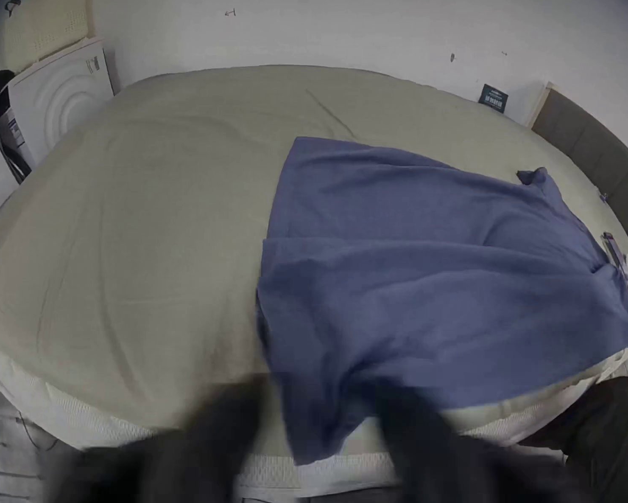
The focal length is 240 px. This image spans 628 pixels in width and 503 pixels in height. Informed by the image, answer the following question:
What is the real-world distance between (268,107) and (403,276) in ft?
1.293

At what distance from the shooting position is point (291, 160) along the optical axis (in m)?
0.277

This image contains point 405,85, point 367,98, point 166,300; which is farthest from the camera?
point 405,85

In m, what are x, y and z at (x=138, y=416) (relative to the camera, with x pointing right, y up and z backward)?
(-0.123, -0.108, -0.109)

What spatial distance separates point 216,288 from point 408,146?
34.0 cm

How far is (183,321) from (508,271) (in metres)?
0.289

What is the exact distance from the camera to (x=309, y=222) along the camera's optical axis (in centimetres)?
21.6

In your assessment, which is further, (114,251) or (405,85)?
(405,85)

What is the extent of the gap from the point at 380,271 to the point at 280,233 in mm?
90

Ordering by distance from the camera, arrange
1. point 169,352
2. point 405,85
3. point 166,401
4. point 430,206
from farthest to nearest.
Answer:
point 405,85 → point 430,206 → point 169,352 → point 166,401

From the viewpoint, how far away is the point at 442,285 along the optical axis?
174 mm

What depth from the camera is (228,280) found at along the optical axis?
18.1cm

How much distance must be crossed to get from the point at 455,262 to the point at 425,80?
113.4cm

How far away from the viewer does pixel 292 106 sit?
40.7 cm

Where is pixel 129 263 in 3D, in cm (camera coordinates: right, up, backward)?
(-17.4, -0.6, -18.4)

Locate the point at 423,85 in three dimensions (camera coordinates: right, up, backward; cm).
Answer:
(46.9, 74.8, -83.7)

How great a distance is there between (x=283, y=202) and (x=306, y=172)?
0.057 meters

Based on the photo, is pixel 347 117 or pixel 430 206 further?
pixel 347 117

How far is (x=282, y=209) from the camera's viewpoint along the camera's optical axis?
0.225 m

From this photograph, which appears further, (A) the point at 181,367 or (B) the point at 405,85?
(B) the point at 405,85

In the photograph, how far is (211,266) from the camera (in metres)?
0.187

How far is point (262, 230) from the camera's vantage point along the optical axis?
21.2 centimetres

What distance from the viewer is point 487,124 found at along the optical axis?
23.51 inches
